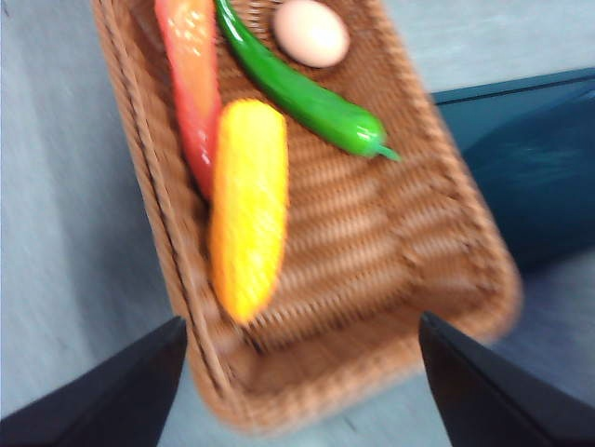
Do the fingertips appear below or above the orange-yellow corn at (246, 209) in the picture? Below.
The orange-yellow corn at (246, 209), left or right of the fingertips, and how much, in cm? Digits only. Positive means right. -3.6
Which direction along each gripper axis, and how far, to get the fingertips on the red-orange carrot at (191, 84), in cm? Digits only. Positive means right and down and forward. -7.6, -5.9, 19.1
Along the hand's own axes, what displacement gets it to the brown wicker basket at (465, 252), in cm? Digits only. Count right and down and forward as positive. 10.5, 4.4, 15.0
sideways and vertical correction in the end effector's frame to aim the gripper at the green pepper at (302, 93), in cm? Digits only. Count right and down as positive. -0.2, -5.2
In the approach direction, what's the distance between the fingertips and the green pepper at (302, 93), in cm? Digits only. 22.1
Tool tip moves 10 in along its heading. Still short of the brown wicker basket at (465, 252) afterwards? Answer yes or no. No.
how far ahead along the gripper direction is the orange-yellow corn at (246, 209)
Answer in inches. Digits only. 5.4
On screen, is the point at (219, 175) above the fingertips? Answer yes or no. Yes.
